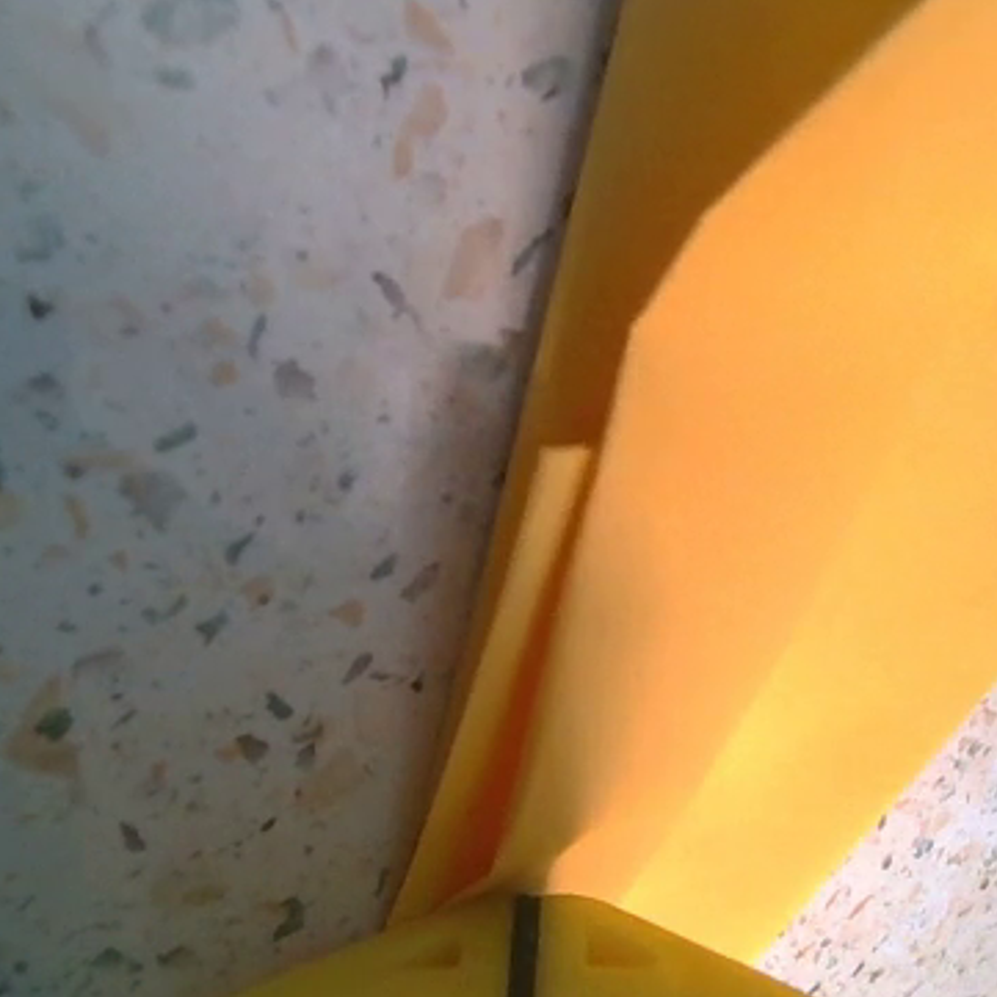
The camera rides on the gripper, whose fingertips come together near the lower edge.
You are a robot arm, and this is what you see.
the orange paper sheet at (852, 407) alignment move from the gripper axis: right by 2.7 centimeters / up by 4.3 centimeters
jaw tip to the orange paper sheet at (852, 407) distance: 5.5 centimeters
